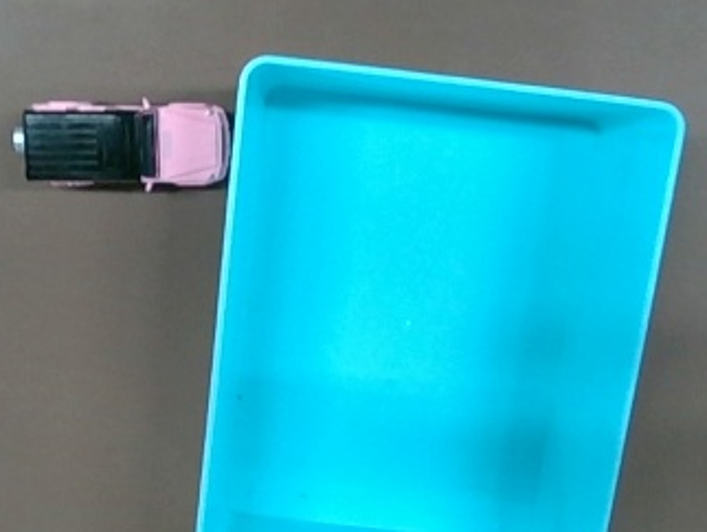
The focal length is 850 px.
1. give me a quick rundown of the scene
A bright blue, empty plastic bin sits on a plain brownish-grey surface and runs off the bottom of the frame. A pink and black toy vehicle is to its left, with its front end up against or very near the bin's side.
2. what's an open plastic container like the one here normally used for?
It's normally used for holding or storing loose items.
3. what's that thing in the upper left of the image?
It's a toy jeep-style vehicle with a pink body and a black top.
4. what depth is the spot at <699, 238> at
~575 millimetres
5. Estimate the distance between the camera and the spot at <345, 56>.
~545 millimetres
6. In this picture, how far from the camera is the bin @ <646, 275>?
~459 millimetres
